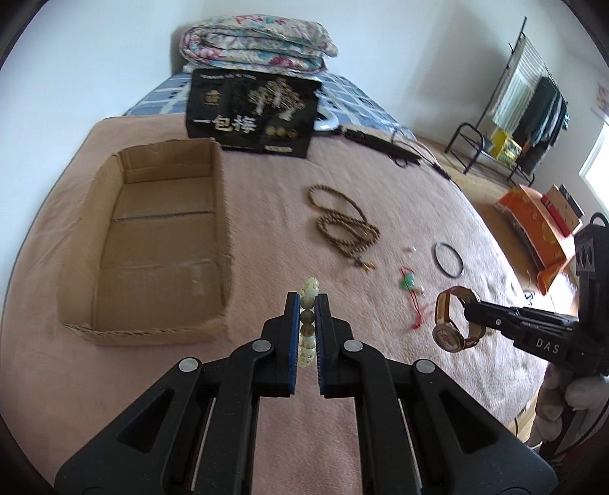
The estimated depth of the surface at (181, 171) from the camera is 0.308 metres.
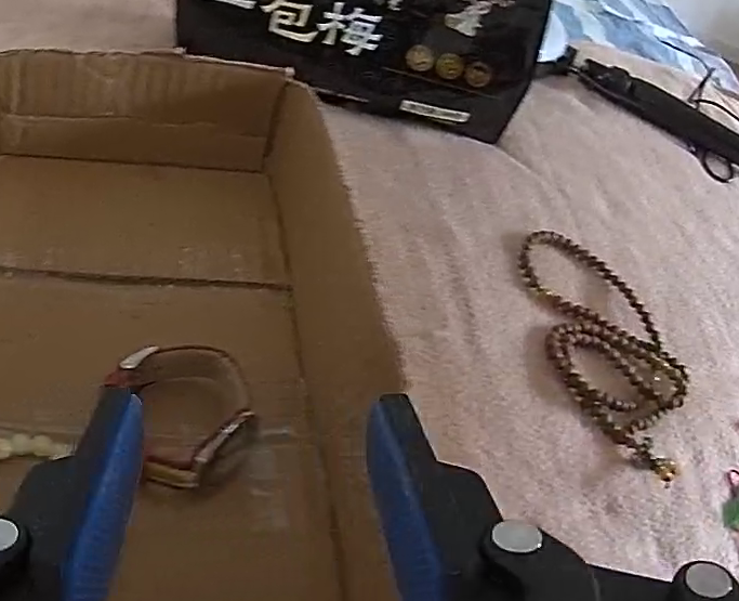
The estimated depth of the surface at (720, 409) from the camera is 0.355 metres.
